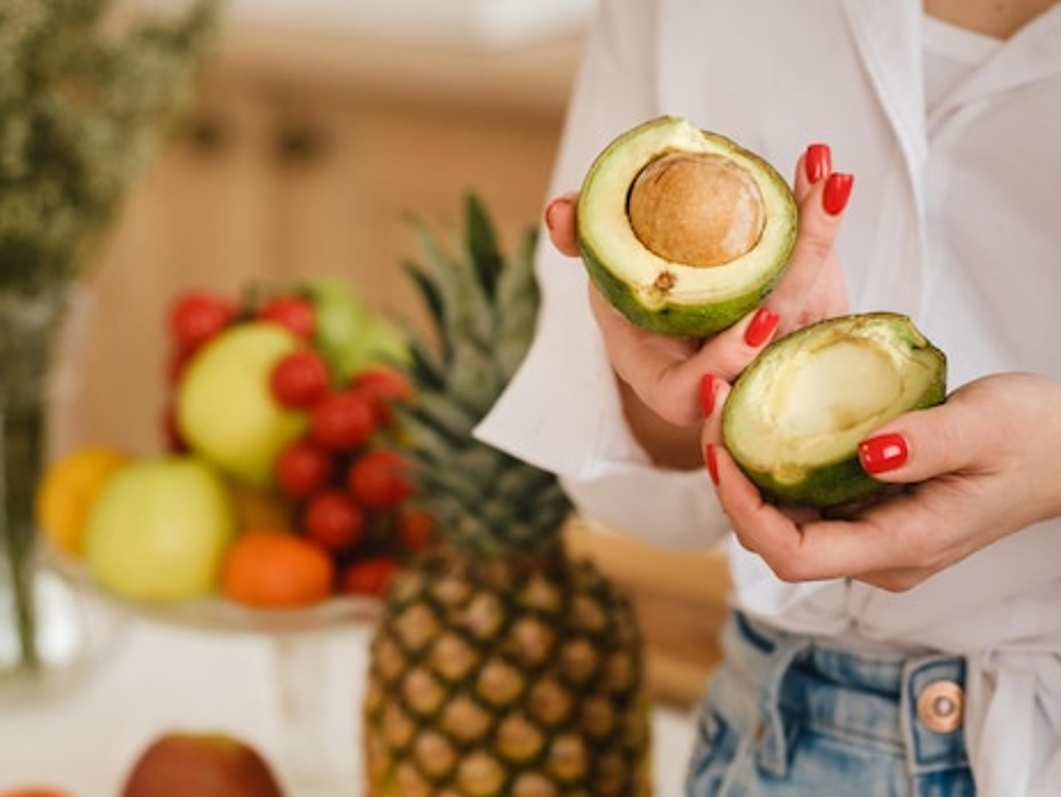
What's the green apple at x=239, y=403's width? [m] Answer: 0.07 m
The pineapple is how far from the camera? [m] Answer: 1.24 m
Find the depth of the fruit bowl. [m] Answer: 1.38 m
